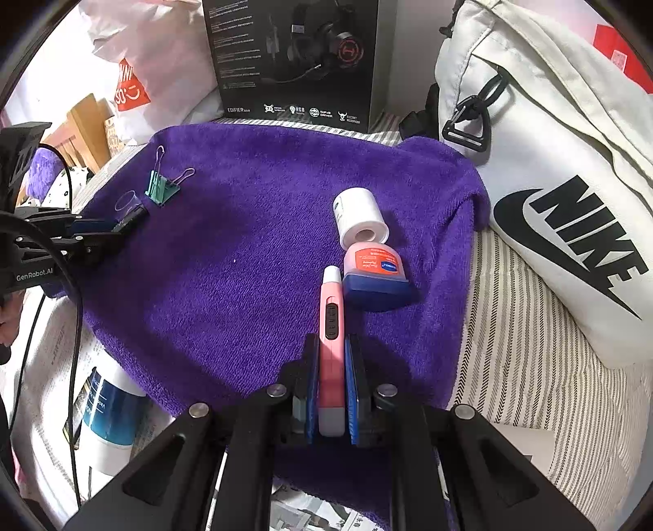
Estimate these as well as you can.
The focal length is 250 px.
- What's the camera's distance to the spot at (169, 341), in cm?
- I'd say 12.8 cm.
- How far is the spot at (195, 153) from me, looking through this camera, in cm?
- The spot at (195, 153) sits about 21.9 cm away.
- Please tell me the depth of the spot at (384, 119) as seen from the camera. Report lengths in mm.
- Depth: 277 mm.
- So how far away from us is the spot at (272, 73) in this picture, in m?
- It's roughly 0.213 m from the lens.
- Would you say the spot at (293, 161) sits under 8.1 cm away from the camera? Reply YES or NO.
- NO.
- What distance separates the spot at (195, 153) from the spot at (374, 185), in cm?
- My estimate is 19.5 cm.
